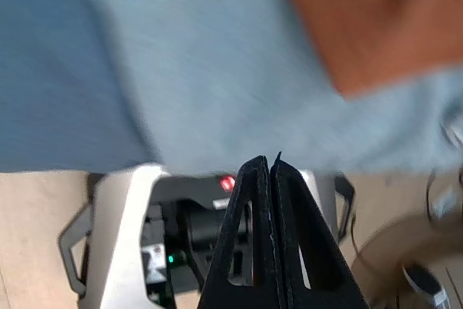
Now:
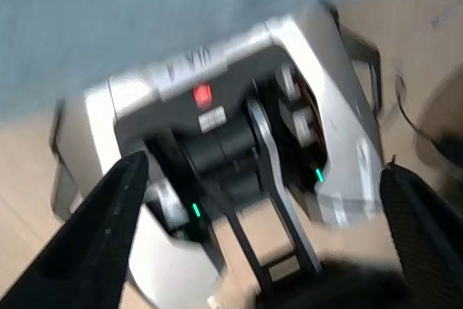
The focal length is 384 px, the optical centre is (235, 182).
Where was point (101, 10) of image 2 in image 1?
[298, 140]
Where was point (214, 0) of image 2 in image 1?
[342, 150]
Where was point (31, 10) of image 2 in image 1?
[276, 132]
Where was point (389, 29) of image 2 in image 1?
[354, 174]
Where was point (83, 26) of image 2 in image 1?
[285, 144]
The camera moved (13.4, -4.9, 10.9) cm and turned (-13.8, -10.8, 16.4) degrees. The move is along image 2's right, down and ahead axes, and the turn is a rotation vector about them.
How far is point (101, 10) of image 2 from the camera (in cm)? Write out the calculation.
In image 1: (298, 140)
Lens distortion: small
Without the rotation = (298, 140) rotated by (13.8, 10.8, -16.4) degrees = (351, 9)
Shift in x = 351 − 101 = 250 px
Pixels from centre = 351 − 235 = 116 px
Depth = (focal length × move right − pixels from centre × move ahead) ÷ shift = (384 × 13.4 − 116 × 10.9) ÷ 250 = (5145.6 − 1264.4) ÷ 250 = 3881.2 ÷ 250 = 15.5 cm
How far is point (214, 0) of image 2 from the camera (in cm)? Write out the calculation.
In image 1: (342, 150)
Lens distortion: small
Without the rotation = (342, 150) rotated by (13.8, 10.8, -16.4) degrees = (404, 3)
Shift in x = 404 − 214 = 190 px
Pixels from centre = 404 − 235 = 169 px
Depth = (focal length × move right − pixels from centre × move ahead) ÷ shift = (384 × 13.4 − 169 × 10.9) ÷ 190 = (5145.6 − 1842.1) ÷ 190 = 3303.5 ÷ 190 = 17.4 cm
